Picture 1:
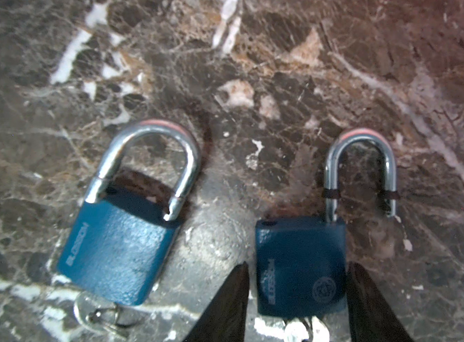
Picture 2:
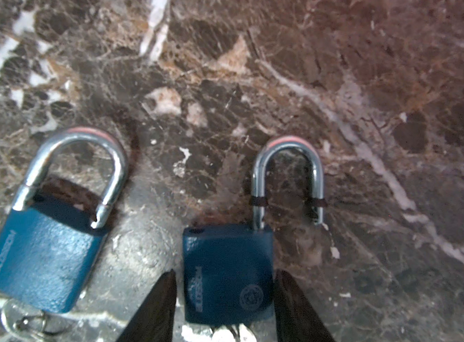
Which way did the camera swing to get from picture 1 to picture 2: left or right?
Right
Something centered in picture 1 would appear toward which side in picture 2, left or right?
Left
